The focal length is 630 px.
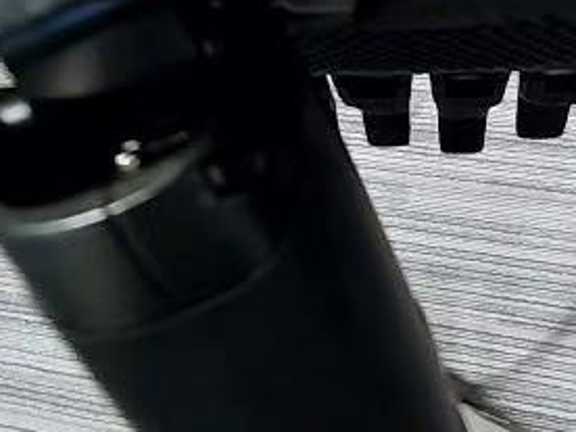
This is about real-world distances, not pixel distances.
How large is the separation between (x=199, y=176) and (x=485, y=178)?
673 millimetres

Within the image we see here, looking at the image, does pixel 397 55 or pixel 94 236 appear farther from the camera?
pixel 397 55

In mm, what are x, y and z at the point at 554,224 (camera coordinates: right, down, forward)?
(286, 7, 642)

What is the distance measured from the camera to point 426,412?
0.243ft

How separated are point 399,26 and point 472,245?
63.6 cm

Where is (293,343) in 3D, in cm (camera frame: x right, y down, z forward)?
(0.1, 1.2, 6.1)

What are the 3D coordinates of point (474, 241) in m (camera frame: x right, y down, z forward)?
(0.203, 0.026, 0.667)

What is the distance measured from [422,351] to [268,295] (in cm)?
2.6

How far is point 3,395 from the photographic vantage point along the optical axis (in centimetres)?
80.4

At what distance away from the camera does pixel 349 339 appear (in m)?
0.064

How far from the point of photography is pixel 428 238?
68.7 centimetres

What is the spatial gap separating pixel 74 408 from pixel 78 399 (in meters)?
0.010

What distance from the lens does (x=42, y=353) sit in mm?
805

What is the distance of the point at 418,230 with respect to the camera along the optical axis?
694mm

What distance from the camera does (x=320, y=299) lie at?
0.061 meters

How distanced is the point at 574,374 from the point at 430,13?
62.2 centimetres

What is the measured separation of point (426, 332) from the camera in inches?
3.19

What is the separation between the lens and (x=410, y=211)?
2.314 feet
